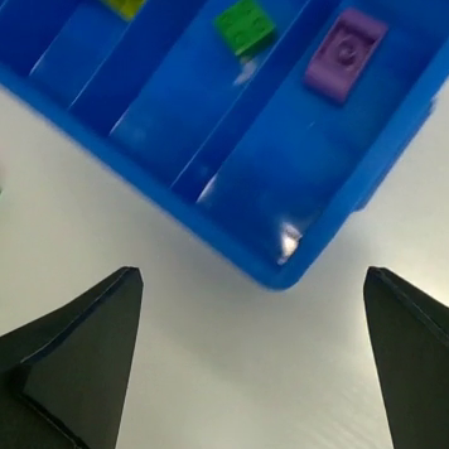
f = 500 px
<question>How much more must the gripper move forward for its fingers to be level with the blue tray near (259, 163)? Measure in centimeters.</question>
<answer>16.7cm</answer>
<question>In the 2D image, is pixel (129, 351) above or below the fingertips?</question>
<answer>below</answer>
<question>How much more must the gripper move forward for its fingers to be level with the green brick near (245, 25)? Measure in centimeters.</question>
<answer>23.1cm</answer>
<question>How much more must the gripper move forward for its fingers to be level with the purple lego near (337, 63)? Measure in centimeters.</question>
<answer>20.4cm</answer>
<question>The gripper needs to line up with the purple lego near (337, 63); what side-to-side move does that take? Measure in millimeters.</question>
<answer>right: 55mm</answer>
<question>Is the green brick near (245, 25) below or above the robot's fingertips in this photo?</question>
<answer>above</answer>
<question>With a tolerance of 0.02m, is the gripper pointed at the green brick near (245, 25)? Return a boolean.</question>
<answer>false</answer>
